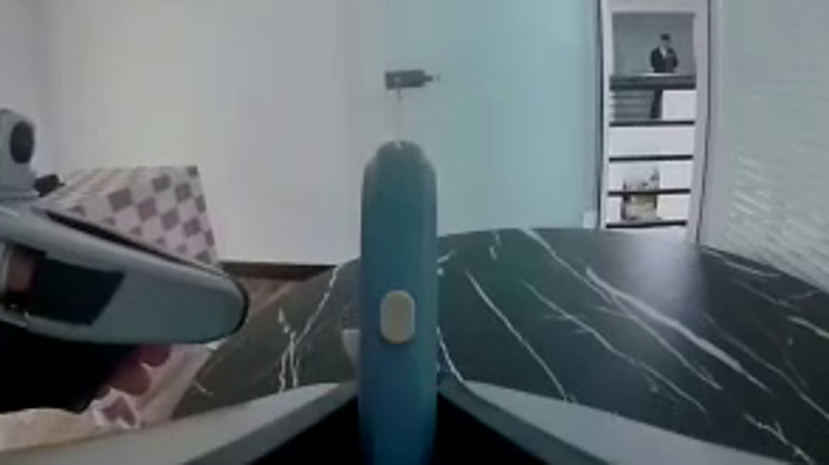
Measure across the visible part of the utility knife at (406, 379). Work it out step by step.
True size ≈ 1.6 cm
Edge pixels: (359, 379), (438, 379)
Size in pixels = 438 - 359 = 79 px
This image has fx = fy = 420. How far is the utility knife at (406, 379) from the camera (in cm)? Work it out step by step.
Depth = focal length * true size / size in pixels = 420 * 1.6 / 79 = 8.5 cm
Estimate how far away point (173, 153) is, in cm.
214.0
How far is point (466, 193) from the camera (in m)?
1.903
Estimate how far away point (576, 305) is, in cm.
51.0
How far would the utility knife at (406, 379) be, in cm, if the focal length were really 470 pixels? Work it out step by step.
Depth = focal length * true size / size in pixels = 470 * 1.6 / 79 = 9.5 cm
